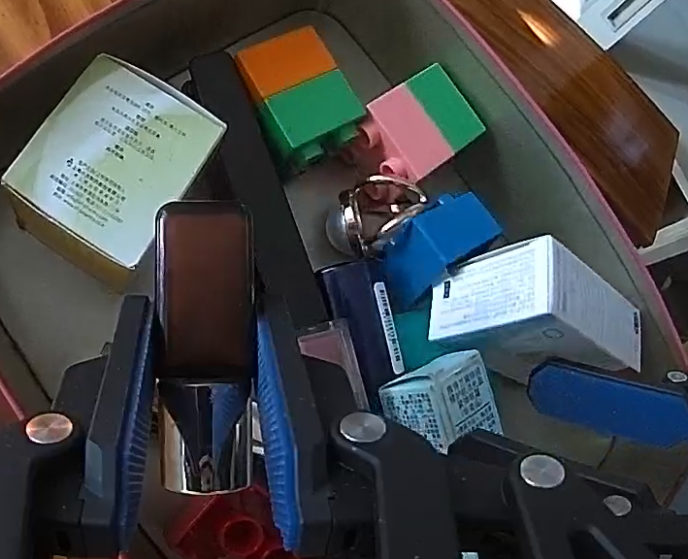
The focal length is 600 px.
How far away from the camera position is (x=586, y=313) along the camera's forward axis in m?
0.18

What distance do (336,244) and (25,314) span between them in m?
0.11

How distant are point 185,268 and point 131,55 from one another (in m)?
0.09

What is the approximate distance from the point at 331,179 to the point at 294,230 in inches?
1.71

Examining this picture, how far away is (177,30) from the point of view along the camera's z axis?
0.577ft

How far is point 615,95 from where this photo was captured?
0.74 m

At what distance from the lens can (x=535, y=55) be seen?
27.19 inches

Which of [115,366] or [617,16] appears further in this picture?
[617,16]

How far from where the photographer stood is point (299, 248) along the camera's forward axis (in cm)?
18.0

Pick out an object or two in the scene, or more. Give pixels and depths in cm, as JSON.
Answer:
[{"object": "green carton", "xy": [113, 173], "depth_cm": 14.5}, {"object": "bin", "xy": [111, 17], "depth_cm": 14.5}, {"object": "lipstick", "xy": [205, 289], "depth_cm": 11.4}]

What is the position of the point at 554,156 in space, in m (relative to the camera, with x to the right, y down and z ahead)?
(0.075, -0.039, 0.197)

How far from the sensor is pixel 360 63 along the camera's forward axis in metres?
0.23

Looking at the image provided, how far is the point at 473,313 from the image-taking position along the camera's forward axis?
7.21 inches

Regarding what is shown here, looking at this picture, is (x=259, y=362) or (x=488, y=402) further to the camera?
(x=488, y=402)

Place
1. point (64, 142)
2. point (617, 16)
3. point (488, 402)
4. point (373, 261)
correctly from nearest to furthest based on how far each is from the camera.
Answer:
point (64, 142) → point (488, 402) → point (373, 261) → point (617, 16)

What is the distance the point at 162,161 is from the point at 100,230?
25 millimetres

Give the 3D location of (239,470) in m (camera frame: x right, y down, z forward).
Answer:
(-0.019, 0.039, 0.116)

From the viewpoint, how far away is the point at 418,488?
7.5 centimetres
